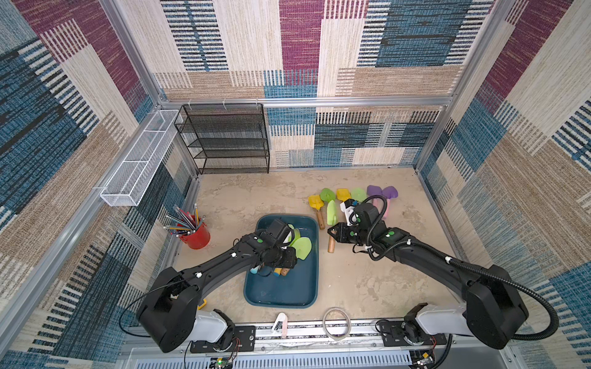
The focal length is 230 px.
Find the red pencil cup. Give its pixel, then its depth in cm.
(200, 238), 97.3 cm
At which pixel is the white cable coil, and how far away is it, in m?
(335, 339), 0.746 m
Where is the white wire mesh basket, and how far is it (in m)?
(128, 184), 0.718 m
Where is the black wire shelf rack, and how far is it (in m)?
(218, 137), 1.110 m
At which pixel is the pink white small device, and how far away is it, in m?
(280, 327), 0.758 m
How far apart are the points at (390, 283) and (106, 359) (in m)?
0.931
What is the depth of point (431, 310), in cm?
62.2
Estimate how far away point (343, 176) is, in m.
1.204
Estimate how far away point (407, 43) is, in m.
0.809
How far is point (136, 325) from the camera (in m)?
0.814
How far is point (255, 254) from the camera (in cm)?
58.2
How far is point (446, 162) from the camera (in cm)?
104.2
